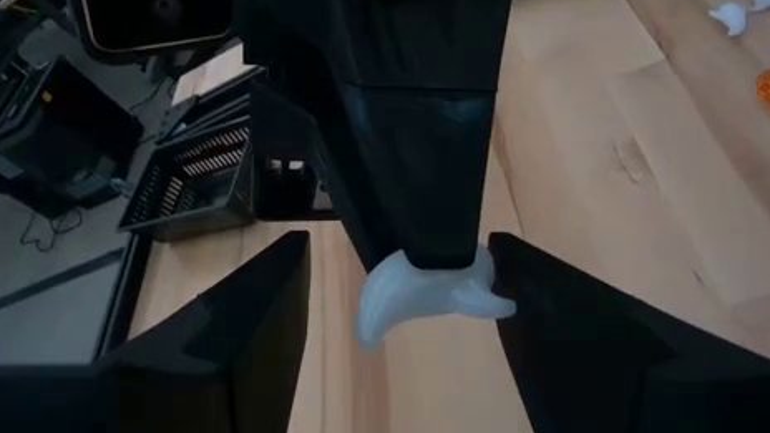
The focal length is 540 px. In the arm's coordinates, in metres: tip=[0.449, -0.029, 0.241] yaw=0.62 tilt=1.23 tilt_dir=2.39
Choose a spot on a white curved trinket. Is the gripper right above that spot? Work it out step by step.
White curved trinket: pixel (433, 302)
Where the gripper would land: (411, 259)
Offset right in the picture ≈ 0.006 m
Offset up in the picture ≈ -0.015 m
Picture right, in the arm's axes = (cos(yaw), sin(yaw)) = (cos(0.62), sin(0.62)) = (0.814, 0.581)
Picture up, in the arm's axes = (-sin(yaw), cos(yaw)) = (-0.581, 0.814)
Move = offset right × picture right + offset up × picture up = 0.006 × (0.814, 0.581) + (-0.015) × (-0.581, 0.814) = (0.014, -0.009) m
Goal = tip + move = (0.449, -0.029) + (0.014, -0.009) = (0.463, -0.038) m
Distance to move = √(0.014² + (-0.009)²) = 0.017 m
Lined up (within 0.02 m)? 0.017 < 0.02, so yes
